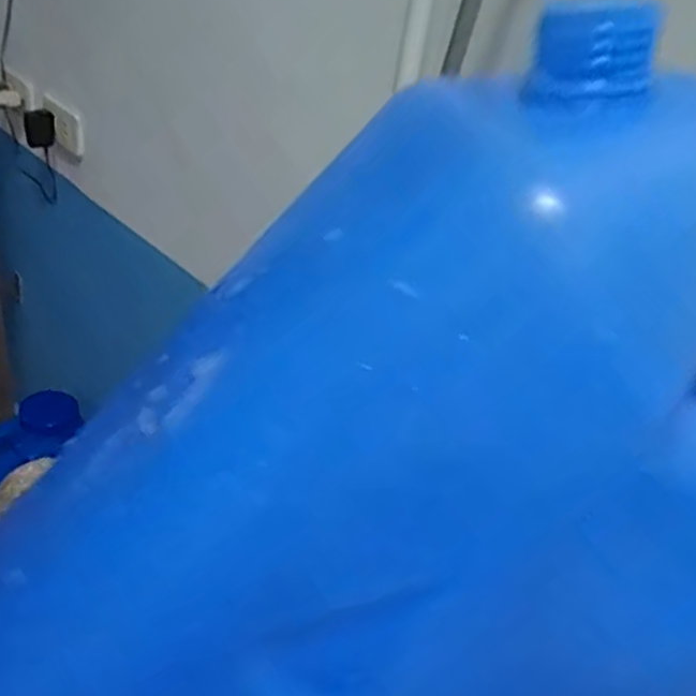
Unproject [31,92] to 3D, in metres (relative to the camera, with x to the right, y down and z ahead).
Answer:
(-0.557, -0.446, 1.337)

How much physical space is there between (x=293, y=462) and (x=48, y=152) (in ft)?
4.06

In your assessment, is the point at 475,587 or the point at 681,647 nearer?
the point at 475,587

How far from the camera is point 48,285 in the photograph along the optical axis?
64.41 inches

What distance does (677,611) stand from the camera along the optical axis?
0.25 m

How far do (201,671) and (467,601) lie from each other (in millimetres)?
88

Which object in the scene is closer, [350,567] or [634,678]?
[350,567]

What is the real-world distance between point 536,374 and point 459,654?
0.10 metres

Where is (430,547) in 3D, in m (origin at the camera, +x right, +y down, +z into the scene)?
(0.024, 0.059, 0.222)

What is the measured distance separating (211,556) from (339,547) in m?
0.04

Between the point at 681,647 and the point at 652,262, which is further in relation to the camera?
the point at 681,647

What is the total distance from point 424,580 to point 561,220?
0.11 metres

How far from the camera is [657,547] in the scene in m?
0.23

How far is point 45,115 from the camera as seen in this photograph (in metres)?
1.23

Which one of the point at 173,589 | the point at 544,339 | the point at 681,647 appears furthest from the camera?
the point at 681,647

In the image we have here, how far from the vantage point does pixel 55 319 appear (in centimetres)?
172.5

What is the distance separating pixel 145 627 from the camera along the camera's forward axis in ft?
0.76

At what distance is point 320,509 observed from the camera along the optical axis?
0.22 metres

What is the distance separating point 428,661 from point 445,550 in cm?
4.3

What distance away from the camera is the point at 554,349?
0.21 m

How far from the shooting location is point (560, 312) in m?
0.20

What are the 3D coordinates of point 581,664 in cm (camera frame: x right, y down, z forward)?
(7.7, 10.4, 24.8)

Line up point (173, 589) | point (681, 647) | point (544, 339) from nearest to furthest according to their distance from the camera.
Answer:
1. point (544, 339)
2. point (173, 589)
3. point (681, 647)
